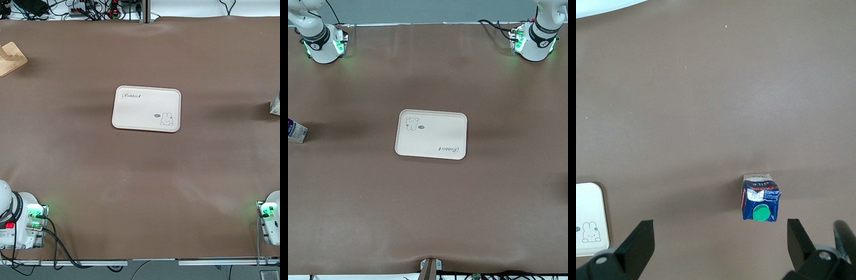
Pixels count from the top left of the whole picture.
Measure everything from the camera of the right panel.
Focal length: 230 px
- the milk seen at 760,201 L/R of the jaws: right
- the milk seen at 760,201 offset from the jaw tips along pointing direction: 245 mm
